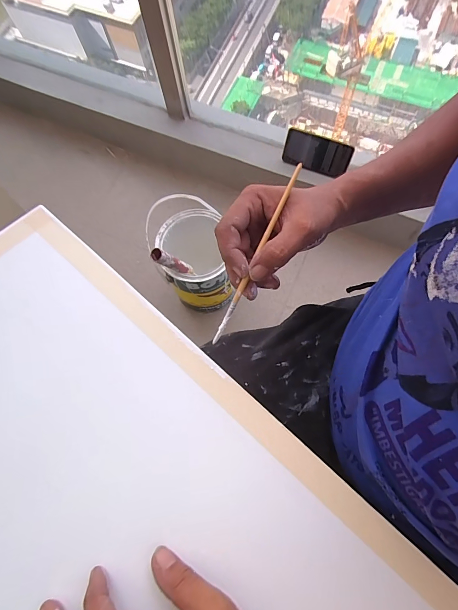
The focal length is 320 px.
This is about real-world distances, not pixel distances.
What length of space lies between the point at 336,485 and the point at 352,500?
18 mm

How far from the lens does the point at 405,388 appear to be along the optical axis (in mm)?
229

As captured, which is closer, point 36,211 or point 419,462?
point 419,462

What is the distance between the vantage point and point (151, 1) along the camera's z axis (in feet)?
2.743

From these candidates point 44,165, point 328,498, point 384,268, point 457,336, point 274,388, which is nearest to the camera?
point 457,336

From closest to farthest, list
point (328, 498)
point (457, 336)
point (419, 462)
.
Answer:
1. point (457, 336)
2. point (419, 462)
3. point (328, 498)

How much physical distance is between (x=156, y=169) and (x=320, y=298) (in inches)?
24.01

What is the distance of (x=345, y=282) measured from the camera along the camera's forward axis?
82.4cm

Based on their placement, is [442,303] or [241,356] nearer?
[442,303]

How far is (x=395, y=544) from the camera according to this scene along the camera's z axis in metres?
0.252

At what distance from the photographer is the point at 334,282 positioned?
82.9 centimetres

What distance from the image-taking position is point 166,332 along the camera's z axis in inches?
12.52

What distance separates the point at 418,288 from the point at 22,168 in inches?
42.08

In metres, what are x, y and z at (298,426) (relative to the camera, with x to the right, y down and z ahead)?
(0.075, 0.131, 0.329)

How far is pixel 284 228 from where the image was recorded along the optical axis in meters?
0.275

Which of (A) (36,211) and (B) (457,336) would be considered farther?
(A) (36,211)

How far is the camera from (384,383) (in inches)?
9.84

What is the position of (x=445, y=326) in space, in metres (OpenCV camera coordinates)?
(0.141, 0.015, 0.200)

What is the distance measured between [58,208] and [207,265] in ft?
1.630

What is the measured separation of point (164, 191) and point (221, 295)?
420mm

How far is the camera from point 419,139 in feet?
1.098

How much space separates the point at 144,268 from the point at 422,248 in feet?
2.461

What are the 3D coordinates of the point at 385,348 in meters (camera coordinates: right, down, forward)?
(0.132, 0.037, 0.260)
